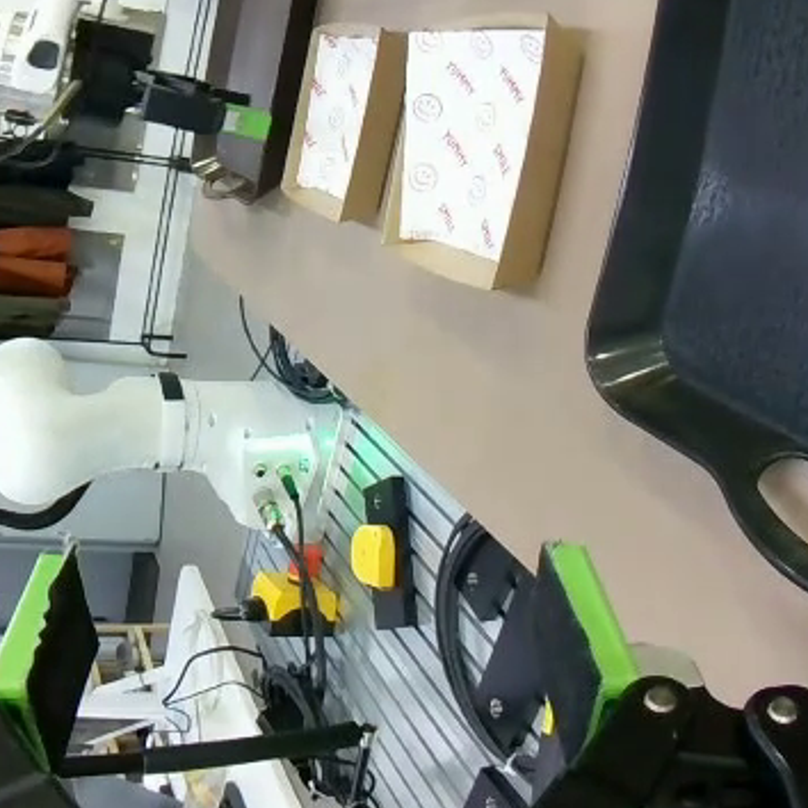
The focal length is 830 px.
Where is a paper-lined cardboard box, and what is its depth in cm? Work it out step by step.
Location: (348, 112)
Opposite edges: (327, 216), (366, 26)
Apparent span = sqrt((366 - 327)**2 + (216 - 26)**2) = 194 px
Actual span ~ 14.9 cm
Depth = focal length * actual span / apparent span = 830 * 14.9 / 194 = 63.7 cm
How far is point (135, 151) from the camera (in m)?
4.20
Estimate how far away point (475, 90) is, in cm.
46.2
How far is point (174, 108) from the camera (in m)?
0.64
